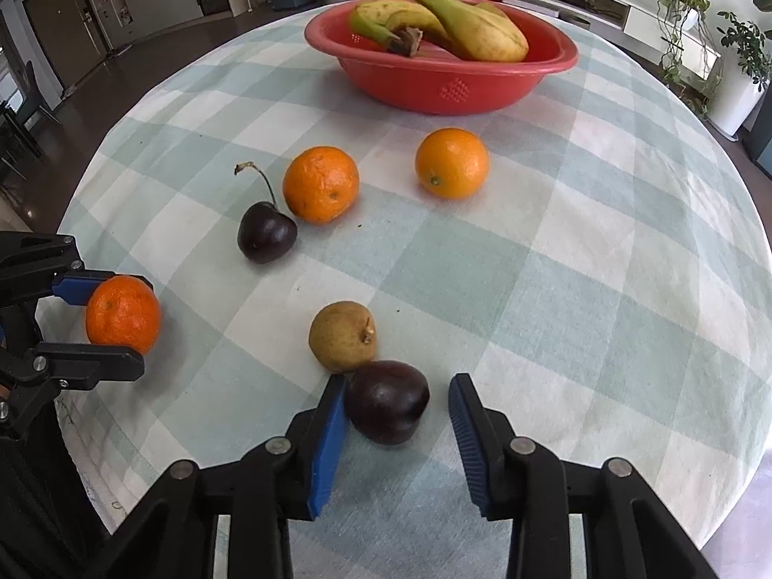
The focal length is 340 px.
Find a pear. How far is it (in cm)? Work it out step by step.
Location: (343, 336)
Opposite edges: (333, 302), (351, 370)
Apparent span = sqrt((351 - 333)^2 + (370 - 302)^2) = 70 px
Real span: about 2.6 cm
Distance from the camera = focal length * real span / apparent span = 340 * 2.6 / 70 = 12.6 cm
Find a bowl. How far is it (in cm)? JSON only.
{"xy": [441, 79], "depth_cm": 15.4}
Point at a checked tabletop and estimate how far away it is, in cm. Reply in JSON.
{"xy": [588, 259], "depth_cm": 14.9}
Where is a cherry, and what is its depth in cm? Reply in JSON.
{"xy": [266, 238], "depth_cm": 14.1}
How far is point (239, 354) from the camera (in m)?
0.136
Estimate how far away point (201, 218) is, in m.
0.173
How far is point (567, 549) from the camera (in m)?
0.045
